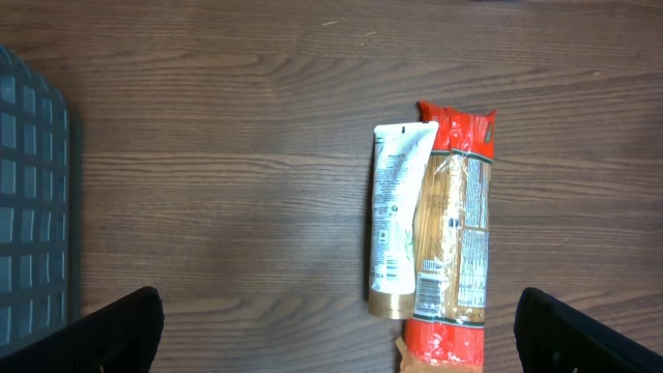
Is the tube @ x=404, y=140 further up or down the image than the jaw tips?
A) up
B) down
A)
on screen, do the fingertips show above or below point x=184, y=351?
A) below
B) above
B)
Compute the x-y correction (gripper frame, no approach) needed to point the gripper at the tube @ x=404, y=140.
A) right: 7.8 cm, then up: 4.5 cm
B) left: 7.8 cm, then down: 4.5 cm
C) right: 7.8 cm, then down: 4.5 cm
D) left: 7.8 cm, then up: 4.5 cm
C)
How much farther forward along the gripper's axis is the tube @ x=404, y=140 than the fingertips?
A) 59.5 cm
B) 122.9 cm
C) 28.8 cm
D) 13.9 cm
C)
